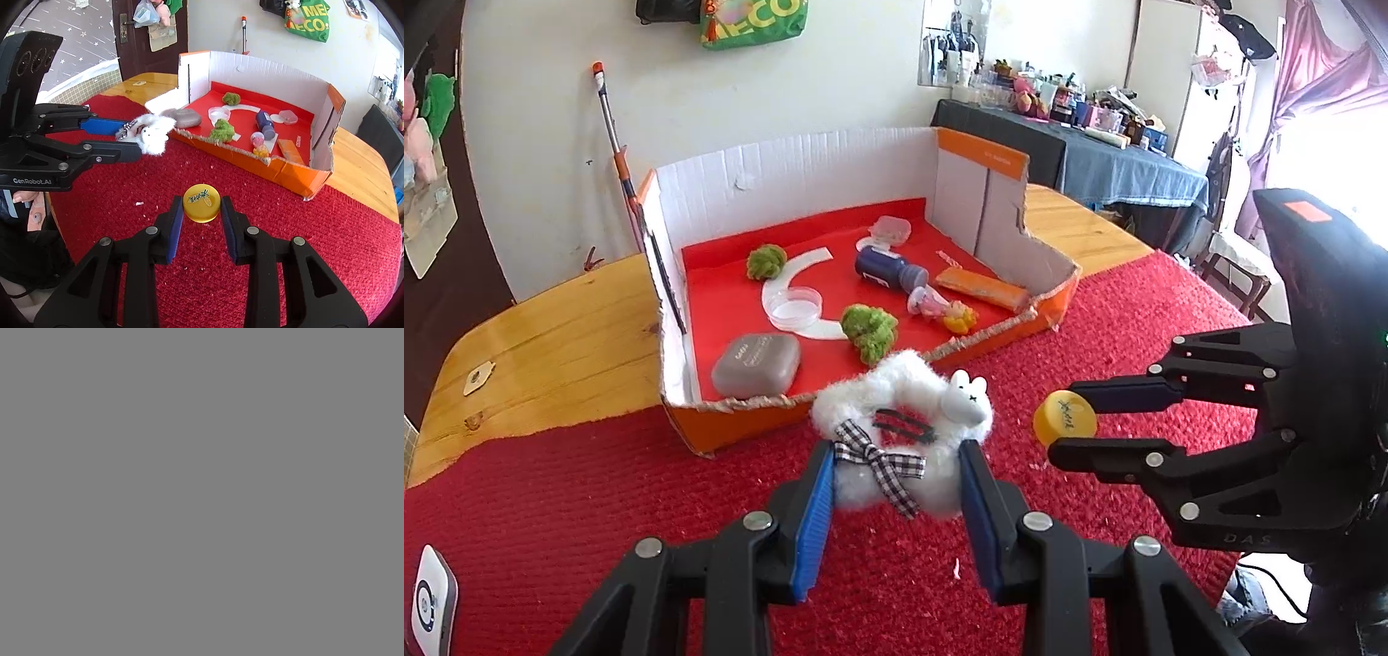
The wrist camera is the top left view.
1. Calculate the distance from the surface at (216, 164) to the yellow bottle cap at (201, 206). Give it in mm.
roughly 104 mm
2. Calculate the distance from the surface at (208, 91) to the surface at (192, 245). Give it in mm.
roughly 361 mm
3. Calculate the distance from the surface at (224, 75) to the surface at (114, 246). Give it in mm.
roughly 385 mm
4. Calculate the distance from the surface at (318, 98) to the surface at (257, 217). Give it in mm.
roughly 286 mm
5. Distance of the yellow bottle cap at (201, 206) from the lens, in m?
roughly 0.113 m
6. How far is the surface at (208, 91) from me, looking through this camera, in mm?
roughly 378 mm
